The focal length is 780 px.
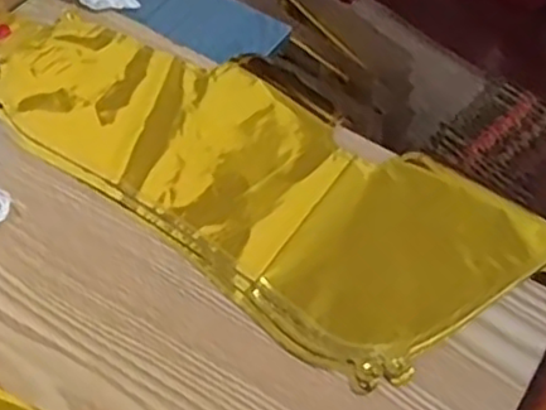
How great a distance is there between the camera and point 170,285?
492mm

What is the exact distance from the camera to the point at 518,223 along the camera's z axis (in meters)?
0.546

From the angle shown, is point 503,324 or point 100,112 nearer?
point 503,324

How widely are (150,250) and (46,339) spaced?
0.088m

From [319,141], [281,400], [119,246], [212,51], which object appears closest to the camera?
[281,400]

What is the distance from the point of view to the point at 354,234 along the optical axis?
1.669ft

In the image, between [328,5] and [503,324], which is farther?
[328,5]

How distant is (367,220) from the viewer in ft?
1.699

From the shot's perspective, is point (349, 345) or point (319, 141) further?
point (319, 141)

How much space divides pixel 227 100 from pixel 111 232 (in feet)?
0.461

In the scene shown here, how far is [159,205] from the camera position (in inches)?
20.63

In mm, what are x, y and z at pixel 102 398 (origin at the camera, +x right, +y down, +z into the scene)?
(-100, 112, 446)

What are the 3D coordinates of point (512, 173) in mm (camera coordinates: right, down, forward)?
(258, -34, 871)

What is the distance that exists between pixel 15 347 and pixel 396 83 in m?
0.445

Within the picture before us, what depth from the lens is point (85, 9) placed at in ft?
2.051

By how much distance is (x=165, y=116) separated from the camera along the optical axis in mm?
563

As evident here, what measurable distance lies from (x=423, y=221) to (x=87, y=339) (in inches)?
9.17

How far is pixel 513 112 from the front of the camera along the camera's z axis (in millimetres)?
937

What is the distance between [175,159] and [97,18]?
15.2 cm

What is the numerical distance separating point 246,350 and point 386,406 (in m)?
0.088

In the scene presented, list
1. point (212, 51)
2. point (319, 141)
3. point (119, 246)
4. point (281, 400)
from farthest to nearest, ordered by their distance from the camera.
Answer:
1. point (212, 51)
2. point (319, 141)
3. point (119, 246)
4. point (281, 400)

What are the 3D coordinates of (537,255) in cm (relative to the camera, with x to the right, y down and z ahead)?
(17.3, 3.4, 52.7)

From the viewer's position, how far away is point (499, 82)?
95.0cm
